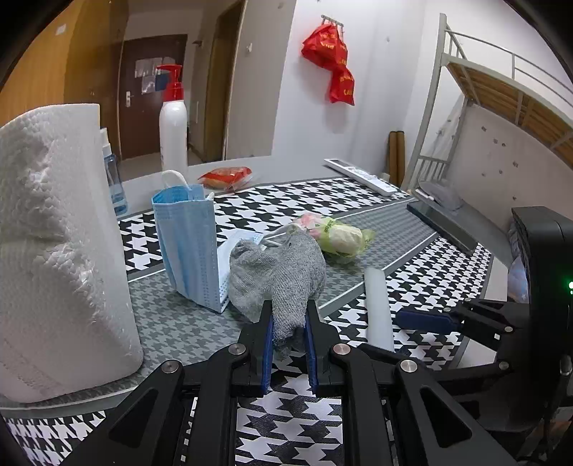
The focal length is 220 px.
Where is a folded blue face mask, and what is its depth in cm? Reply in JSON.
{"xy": [190, 247], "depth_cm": 13.5}
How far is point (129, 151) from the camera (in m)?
2.57
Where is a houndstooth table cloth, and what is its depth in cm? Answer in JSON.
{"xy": [287, 423], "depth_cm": 10.6}
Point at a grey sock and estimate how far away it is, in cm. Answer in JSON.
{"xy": [278, 272], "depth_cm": 12.5}
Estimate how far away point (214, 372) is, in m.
0.06
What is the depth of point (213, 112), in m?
2.16
